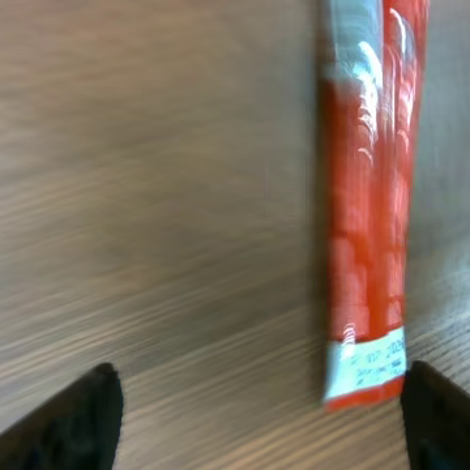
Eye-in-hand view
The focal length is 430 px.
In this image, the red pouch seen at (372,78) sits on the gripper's right.
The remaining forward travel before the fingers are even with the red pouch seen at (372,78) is 6.2cm.
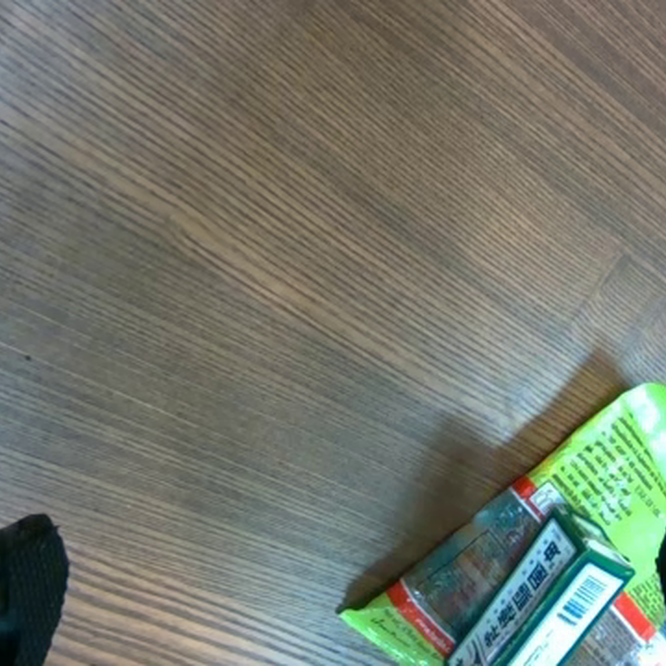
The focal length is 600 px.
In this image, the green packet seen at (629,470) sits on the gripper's right.
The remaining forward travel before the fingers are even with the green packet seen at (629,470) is 14.5cm.
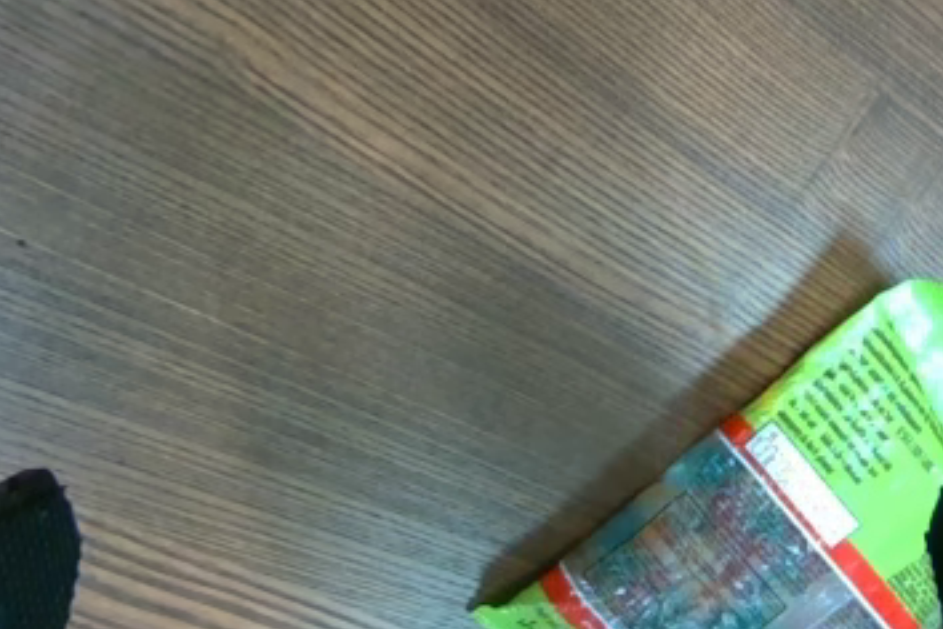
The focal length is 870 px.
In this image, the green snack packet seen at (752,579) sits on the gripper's right.
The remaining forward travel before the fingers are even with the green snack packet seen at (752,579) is 12.3cm.
